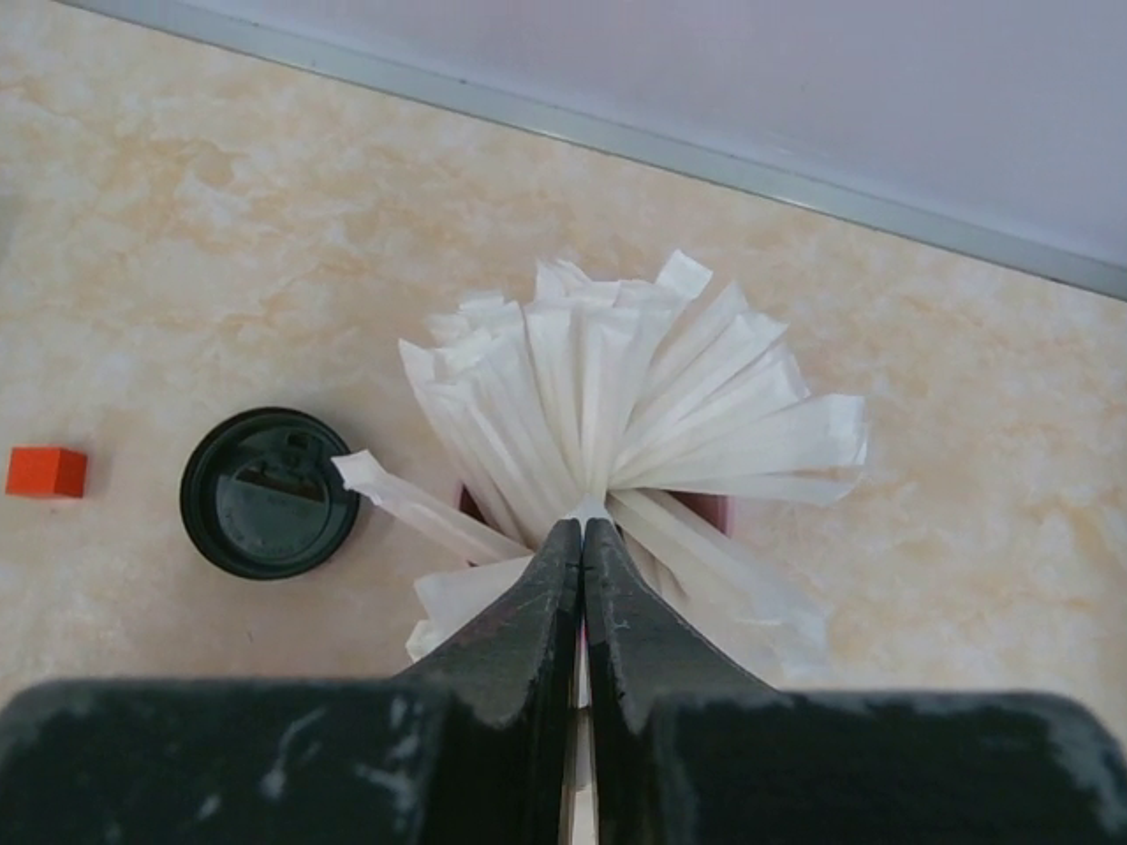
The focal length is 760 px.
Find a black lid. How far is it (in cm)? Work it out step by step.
Position in the image: (270, 506)
Edges: (269, 409), (269, 578)
Size in the image = 578 - 409 = 169 px
Actual size ≈ 9.1 cm
Depth = focal length * actual size / size in the image = 760 * 9.1 / 169 = 40.9 cm
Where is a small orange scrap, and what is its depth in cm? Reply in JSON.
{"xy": [46, 467], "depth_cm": 39.6}
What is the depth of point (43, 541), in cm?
41.2
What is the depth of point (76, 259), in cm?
44.8
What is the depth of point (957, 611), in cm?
45.3
